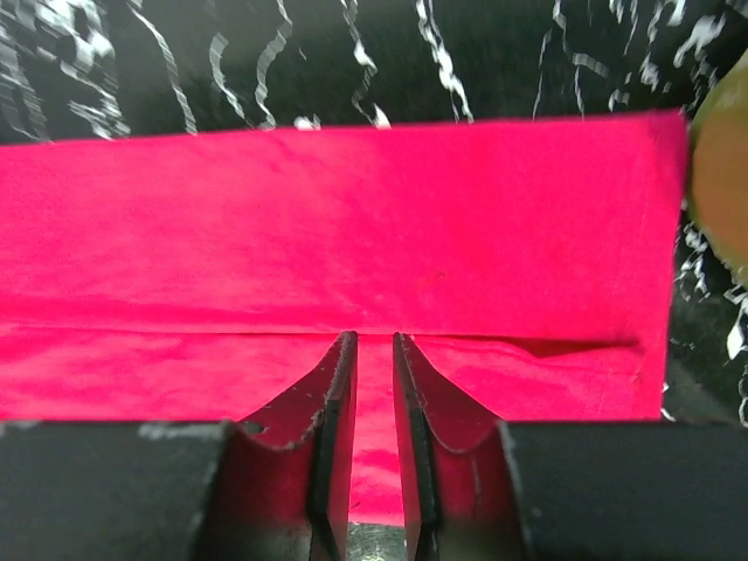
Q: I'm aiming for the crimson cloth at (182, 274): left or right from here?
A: Left, that's it.
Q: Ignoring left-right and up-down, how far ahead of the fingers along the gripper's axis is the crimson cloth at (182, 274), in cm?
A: 9.0 cm along the approach axis.
